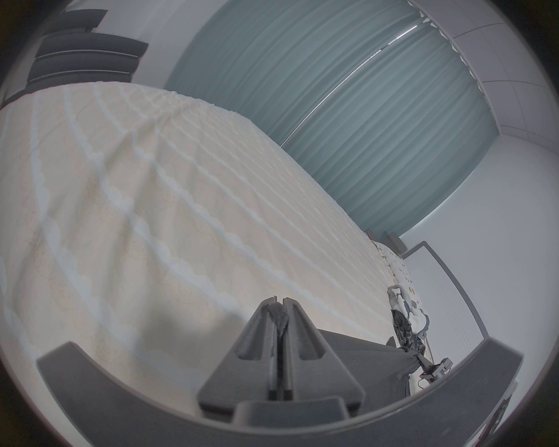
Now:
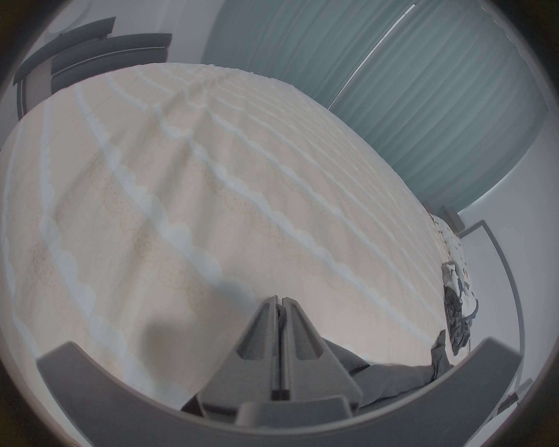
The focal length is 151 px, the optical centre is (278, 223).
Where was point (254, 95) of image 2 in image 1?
[209, 133]
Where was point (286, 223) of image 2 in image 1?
[229, 300]
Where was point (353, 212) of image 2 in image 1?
[297, 268]
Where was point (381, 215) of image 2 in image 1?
[325, 261]
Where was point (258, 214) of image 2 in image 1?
[201, 297]
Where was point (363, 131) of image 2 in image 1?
[313, 166]
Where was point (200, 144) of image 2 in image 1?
[141, 211]
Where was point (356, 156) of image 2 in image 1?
[304, 199]
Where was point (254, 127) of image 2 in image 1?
[201, 180]
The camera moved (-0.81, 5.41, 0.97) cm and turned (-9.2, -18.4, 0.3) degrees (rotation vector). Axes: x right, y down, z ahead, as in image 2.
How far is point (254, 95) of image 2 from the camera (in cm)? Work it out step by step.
Same point in image 1: (209, 133)
Lens distortion: too large to triangulate
Depth by eye ~ 32.8 cm
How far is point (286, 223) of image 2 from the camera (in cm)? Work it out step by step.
Same point in image 1: (229, 300)
Lens distortion: too large to triangulate
Depth by eye ~ 14.8 cm
